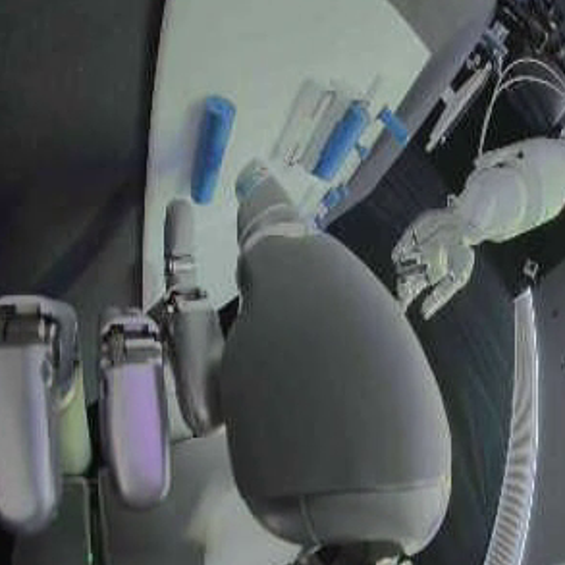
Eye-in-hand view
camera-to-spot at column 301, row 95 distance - 16cm
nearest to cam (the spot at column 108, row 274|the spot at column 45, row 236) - the spot at column 45, row 236
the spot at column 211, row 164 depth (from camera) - 12cm
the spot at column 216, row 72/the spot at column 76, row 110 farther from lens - the spot at column 216, row 72
